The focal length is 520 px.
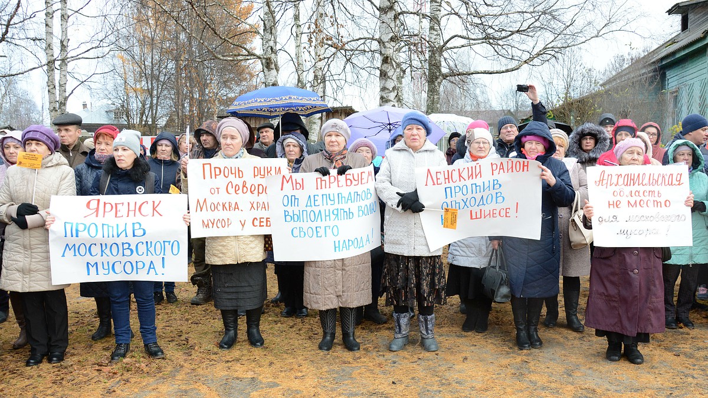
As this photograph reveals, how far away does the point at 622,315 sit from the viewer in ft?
14.1

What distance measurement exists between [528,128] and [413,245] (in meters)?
1.43

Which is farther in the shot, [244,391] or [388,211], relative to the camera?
[388,211]

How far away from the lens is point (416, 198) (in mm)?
4484

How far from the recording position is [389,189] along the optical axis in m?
4.57

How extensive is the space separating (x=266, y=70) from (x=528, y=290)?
29.8 ft

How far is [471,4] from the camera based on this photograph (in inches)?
417

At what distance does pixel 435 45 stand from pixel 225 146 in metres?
7.36

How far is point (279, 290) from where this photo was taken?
6.53m

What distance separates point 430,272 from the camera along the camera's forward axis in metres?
4.56

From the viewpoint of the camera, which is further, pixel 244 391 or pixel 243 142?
pixel 243 142

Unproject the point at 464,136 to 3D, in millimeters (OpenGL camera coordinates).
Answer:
(1478, 836, -6902)

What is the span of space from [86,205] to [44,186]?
402 mm

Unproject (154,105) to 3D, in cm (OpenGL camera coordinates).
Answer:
(-950, 446, -2458)

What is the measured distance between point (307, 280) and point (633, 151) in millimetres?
3093

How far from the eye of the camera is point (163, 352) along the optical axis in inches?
183

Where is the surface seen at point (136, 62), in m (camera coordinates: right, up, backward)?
(-8.82, 5.56, -20.97)

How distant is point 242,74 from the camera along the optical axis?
25250 millimetres

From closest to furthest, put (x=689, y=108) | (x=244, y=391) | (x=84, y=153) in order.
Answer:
(x=244, y=391)
(x=84, y=153)
(x=689, y=108)

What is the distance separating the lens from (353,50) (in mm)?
10031

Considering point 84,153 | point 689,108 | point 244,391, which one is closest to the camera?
point 244,391

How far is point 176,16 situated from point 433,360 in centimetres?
1068
